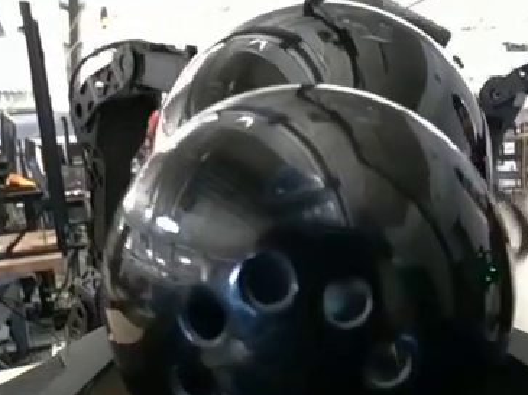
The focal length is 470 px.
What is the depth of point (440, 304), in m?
0.067
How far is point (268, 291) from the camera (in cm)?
6.6
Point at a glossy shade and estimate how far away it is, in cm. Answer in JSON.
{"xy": [308, 288], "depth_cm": 6.6}
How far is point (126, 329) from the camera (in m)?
0.071
